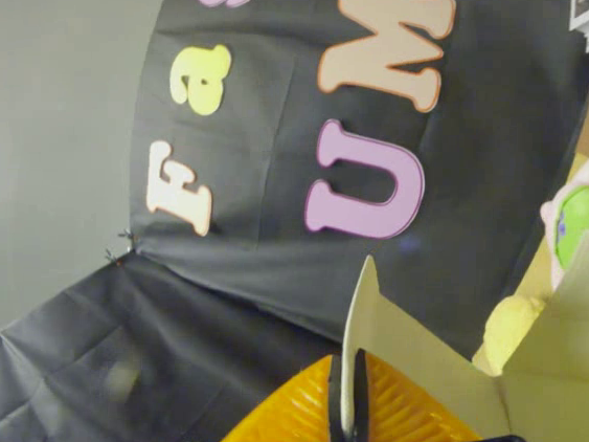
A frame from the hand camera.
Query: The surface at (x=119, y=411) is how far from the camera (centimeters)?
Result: 65.1 cm
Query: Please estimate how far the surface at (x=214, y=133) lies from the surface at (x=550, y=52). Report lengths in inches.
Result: 39.0 in
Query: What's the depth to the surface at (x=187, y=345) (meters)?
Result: 0.898 m
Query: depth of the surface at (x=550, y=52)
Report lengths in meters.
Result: 0.572 m
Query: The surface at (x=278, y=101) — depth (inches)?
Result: 35.7 in
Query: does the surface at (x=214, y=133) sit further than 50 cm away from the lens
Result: yes
